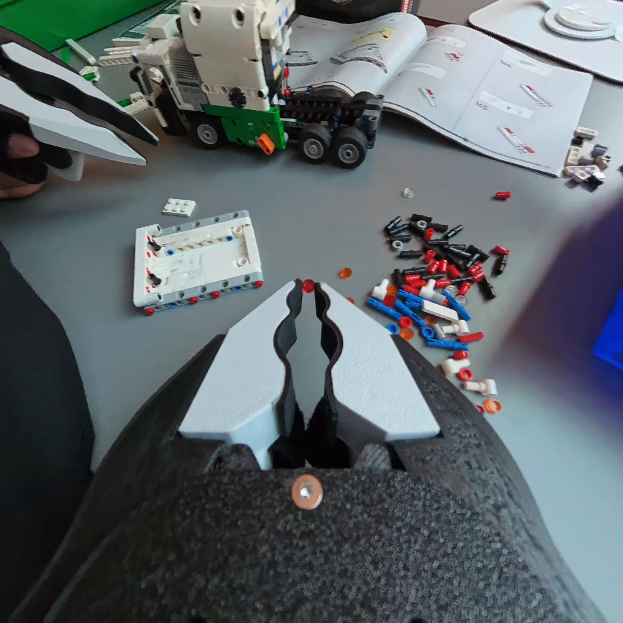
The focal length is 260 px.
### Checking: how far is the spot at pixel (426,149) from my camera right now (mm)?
249 millimetres

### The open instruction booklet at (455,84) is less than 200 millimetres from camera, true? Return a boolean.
false

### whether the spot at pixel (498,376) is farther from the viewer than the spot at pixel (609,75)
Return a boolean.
false

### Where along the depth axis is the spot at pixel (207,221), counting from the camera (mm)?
216 millimetres

